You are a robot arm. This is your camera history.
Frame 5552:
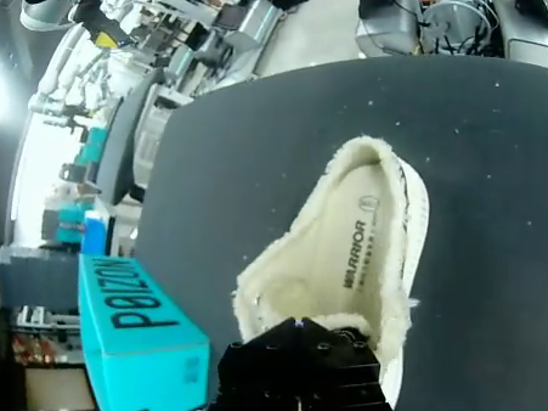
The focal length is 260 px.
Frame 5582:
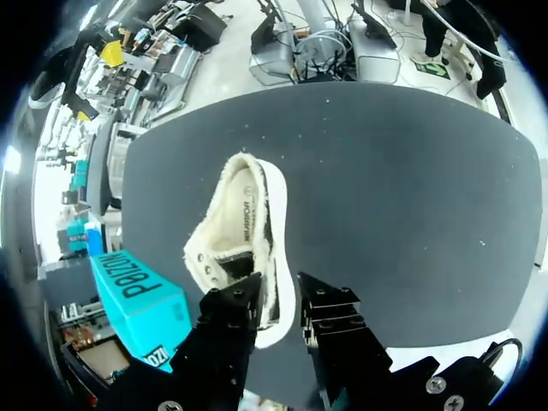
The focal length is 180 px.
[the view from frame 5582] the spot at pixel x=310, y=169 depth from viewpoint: 22.0cm.
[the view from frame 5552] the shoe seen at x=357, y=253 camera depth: 17.5cm.
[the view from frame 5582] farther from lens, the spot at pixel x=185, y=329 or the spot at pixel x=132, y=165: The spot at pixel x=132, y=165.
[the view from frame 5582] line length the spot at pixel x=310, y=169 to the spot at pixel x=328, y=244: 9.6cm.
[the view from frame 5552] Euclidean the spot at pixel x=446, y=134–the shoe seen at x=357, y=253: 12.3cm.
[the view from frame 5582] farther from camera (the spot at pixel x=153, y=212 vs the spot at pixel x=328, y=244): The spot at pixel x=153, y=212.
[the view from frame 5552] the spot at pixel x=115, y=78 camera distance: 334.9cm.
